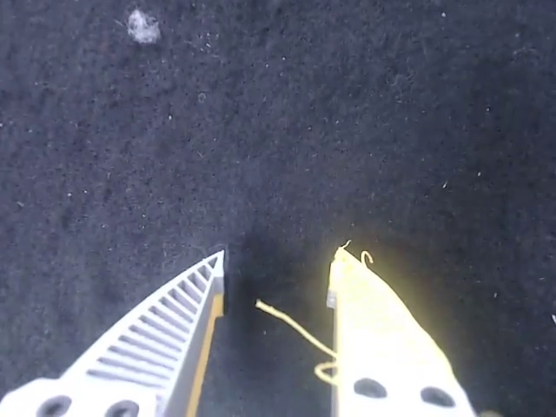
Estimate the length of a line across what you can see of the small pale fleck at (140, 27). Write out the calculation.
Real size: about 1.3 cm
Opposite edges: (128, 21), (160, 37)
Size in pixels = sqrt((160 - 128)^2 + (37 - 21)^2) = 36 px
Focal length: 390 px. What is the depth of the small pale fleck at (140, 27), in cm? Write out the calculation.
Distance from the camera = focal length * real size / size in pixels = 390 * 1.3 / 36 = 14.1 cm
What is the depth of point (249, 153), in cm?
14.4
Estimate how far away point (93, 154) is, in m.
0.14
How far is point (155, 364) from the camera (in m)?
0.08
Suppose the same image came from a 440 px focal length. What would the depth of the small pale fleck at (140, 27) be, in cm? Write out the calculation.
Distance from the camera = focal length * real size / size in pixels = 440 * 1.3 / 36 = 15.9 cm
